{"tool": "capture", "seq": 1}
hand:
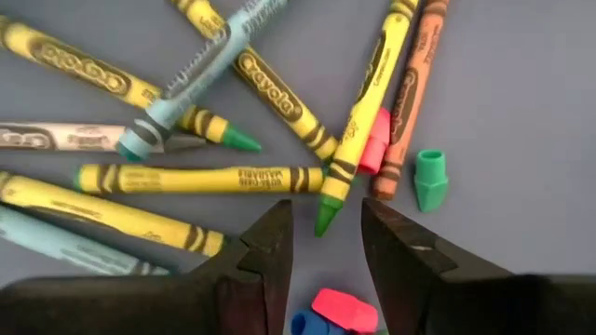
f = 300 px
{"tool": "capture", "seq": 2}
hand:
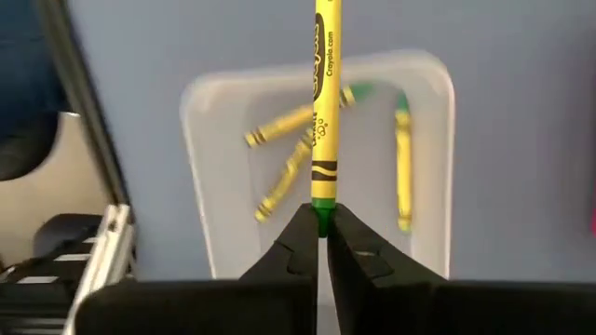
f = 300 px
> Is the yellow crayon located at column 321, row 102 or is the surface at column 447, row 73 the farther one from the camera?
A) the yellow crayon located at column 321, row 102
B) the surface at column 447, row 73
B
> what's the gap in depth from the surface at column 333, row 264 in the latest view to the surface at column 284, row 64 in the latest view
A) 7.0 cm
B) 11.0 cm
B
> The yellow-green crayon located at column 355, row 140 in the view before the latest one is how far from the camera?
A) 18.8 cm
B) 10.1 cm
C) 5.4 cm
B
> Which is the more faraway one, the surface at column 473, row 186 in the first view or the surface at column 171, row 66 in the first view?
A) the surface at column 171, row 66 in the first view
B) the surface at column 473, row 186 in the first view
B
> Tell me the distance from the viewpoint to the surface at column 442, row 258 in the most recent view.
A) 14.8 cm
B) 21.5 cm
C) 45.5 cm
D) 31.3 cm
B
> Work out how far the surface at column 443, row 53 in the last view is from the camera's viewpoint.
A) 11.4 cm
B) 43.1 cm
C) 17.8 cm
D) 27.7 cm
C
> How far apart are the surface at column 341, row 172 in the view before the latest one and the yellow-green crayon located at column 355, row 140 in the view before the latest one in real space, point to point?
1.2 cm
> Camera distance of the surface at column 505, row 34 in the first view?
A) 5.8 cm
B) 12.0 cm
B
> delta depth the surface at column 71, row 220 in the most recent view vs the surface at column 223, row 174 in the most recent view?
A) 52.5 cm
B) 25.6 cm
A
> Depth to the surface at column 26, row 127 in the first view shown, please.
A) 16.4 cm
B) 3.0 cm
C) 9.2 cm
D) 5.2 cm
C
